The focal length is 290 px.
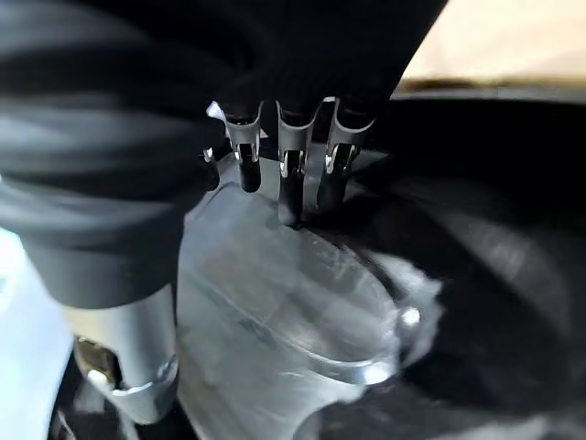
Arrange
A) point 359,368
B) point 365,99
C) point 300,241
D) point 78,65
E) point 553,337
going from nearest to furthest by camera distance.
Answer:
1. point 78,65
2. point 365,99
3. point 553,337
4. point 359,368
5. point 300,241

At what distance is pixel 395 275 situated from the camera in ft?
0.480

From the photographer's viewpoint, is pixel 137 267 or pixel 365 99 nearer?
pixel 137 267

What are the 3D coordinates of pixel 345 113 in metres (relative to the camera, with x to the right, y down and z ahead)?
(0.025, -0.045, 0.109)

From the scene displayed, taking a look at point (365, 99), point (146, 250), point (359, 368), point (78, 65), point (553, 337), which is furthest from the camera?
point (359, 368)

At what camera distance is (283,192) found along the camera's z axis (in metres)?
0.153

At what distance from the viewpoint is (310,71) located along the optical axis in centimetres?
6.9

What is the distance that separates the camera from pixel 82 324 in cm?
6.7

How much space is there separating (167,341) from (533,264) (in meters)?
0.144

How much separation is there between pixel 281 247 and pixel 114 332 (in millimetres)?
123

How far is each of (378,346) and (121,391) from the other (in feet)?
0.362

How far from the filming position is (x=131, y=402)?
8.3cm

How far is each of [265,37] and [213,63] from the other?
0.50 inches

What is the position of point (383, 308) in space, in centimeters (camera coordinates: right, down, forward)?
(5.2, 3.7, 14.5)

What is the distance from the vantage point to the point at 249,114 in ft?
0.394

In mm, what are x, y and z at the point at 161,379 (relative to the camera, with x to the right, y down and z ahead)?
(-34, 42, 84)

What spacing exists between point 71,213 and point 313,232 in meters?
0.138

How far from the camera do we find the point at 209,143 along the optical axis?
61mm

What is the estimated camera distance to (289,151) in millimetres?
135

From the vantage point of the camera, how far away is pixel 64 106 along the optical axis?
0.043 metres

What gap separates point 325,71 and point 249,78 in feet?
0.061

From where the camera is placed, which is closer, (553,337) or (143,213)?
(143,213)

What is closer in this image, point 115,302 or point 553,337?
point 115,302
